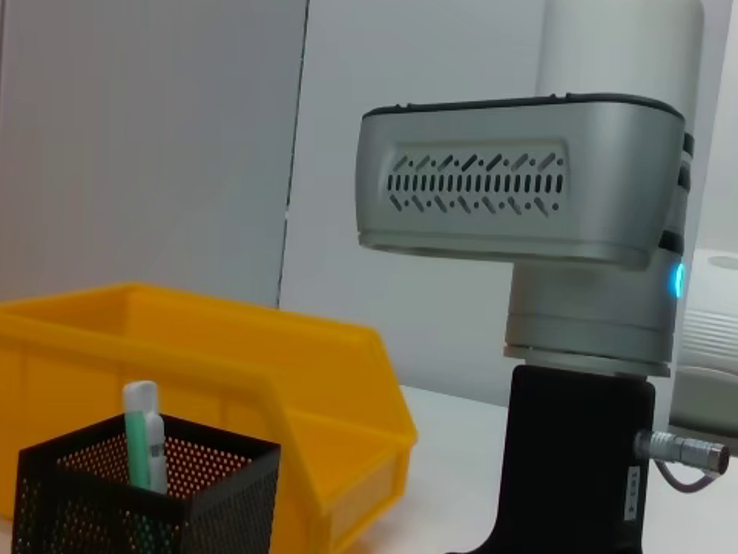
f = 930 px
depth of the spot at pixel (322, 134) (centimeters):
94.0
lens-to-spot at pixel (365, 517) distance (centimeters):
49.9
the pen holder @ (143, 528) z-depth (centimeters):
31.8
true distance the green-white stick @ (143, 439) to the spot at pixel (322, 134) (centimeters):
60.7
